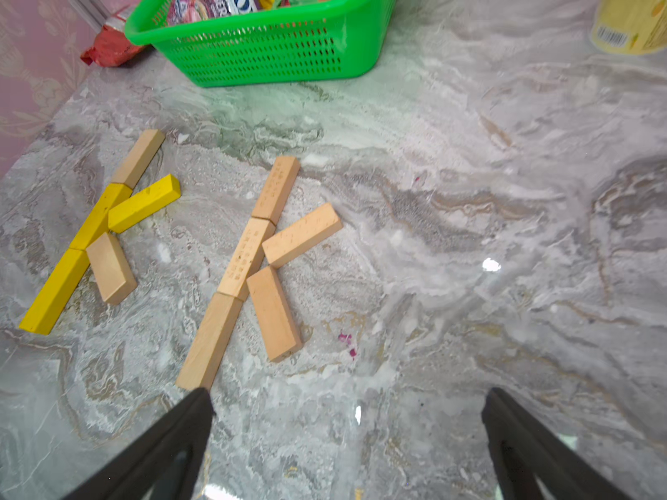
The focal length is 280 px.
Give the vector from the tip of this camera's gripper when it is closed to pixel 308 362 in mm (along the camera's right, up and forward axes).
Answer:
(-24, -35, 132)

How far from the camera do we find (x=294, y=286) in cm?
26.1

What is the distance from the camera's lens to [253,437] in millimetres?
217

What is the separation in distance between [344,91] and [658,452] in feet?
1.289

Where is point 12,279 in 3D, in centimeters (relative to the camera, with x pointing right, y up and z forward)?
(-42.0, -3.7, 38.6)

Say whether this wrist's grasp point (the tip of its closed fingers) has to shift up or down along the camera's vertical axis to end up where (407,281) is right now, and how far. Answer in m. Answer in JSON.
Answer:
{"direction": "up", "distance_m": 0.025}

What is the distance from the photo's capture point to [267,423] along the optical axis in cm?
21.8

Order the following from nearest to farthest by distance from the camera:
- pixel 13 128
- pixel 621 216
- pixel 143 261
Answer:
pixel 621 216
pixel 143 261
pixel 13 128

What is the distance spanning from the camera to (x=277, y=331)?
0.760 ft

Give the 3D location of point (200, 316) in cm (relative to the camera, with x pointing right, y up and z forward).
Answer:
(-12.7, -5.9, 27.7)

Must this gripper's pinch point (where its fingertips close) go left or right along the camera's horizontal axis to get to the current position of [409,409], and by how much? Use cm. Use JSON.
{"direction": "right", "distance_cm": 4.9}

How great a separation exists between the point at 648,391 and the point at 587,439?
4.6 cm

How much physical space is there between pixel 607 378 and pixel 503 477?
146 millimetres

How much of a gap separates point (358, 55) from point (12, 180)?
2.035ft

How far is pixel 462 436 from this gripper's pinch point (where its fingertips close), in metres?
0.130

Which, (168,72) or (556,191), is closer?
(556,191)

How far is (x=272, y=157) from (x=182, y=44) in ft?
0.623

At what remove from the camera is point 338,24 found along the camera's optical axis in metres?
0.286

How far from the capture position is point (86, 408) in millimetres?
271

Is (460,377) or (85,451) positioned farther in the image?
(85,451)

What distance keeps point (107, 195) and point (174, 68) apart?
0.273 m

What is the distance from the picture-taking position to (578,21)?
290 mm

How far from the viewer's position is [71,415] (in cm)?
27.2

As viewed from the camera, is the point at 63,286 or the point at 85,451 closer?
the point at 85,451

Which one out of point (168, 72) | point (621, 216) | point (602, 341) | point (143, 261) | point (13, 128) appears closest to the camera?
point (602, 341)

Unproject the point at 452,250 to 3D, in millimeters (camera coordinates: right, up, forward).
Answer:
(99, 0, 229)

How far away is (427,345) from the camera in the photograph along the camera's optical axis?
20.6cm
